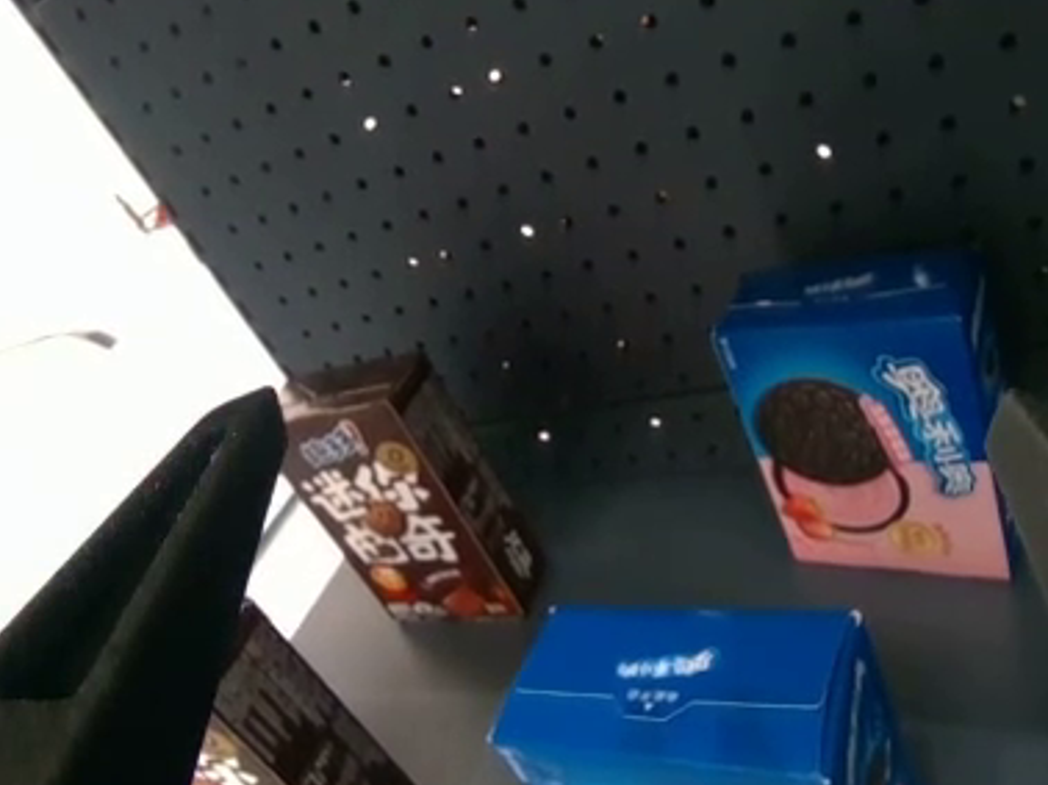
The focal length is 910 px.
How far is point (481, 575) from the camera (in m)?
0.480
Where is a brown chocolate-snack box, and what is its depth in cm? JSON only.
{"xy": [383, 464], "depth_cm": 44.3}
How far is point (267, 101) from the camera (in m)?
0.449
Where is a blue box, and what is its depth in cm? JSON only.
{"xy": [852, 339], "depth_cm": 33.1}
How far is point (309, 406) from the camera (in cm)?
44.2
